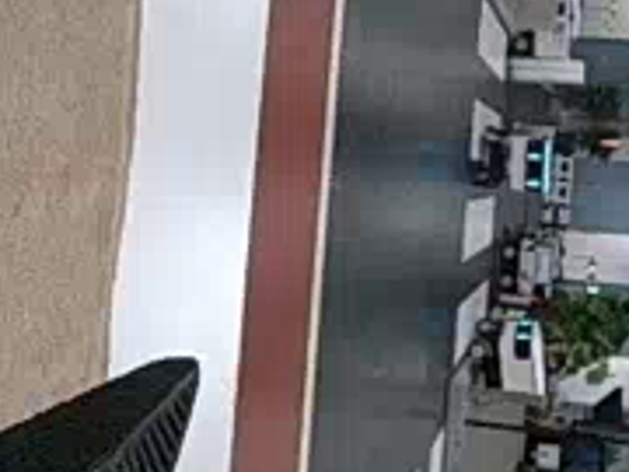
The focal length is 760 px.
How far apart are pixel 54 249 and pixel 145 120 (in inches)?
4.47

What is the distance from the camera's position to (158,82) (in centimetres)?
53.1

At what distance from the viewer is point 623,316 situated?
847.5 cm

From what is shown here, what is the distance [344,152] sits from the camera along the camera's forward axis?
11.438ft

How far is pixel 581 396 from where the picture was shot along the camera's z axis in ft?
28.887

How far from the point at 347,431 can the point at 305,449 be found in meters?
0.570

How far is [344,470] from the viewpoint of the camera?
3934mm

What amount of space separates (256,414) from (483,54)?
16.055 feet

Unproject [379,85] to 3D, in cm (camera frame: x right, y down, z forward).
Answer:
(33.3, -76.9, 388.3)

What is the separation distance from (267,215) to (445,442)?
425.1 centimetres

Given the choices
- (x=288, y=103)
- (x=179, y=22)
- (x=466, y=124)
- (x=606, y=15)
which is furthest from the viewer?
(x=606, y=15)

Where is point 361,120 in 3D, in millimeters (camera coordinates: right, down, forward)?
(231, -551, 3652)

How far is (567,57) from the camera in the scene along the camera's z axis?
8781 mm

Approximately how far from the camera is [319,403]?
11.519 feet

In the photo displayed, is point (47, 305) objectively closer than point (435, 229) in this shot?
Yes

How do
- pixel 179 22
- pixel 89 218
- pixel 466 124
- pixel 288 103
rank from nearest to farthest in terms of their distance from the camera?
pixel 89 218 → pixel 179 22 → pixel 288 103 → pixel 466 124

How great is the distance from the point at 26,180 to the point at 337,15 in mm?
2975

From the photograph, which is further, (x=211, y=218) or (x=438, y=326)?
(x=438, y=326)

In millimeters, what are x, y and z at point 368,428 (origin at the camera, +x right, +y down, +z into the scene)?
(314, 1041, 4278)

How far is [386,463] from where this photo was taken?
4.676m

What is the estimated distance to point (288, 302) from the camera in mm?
3087

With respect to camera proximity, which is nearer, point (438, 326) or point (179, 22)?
point (179, 22)

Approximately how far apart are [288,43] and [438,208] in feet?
9.525
